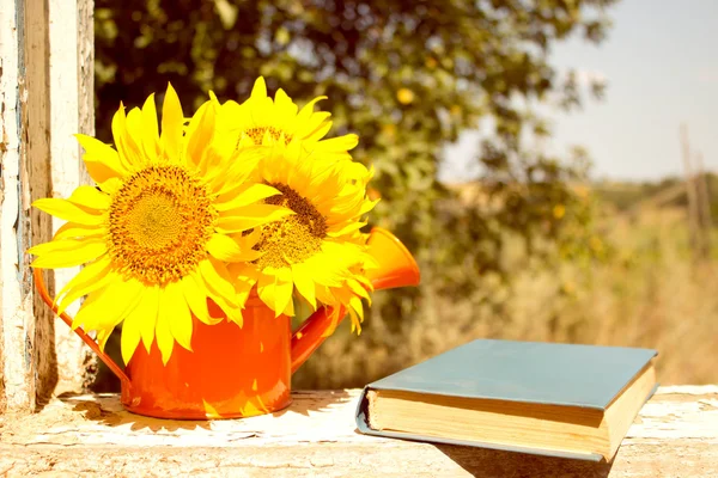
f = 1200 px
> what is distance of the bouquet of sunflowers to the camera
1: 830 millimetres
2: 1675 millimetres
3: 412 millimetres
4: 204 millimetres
1
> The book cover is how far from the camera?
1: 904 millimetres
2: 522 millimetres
1
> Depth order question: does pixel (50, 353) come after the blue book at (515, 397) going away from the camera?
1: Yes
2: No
1
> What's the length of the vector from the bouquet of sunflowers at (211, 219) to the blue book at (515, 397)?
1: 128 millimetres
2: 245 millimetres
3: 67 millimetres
2
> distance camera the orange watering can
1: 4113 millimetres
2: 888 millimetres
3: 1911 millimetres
2
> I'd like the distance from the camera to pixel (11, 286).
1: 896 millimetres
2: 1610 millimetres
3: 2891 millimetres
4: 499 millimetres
1
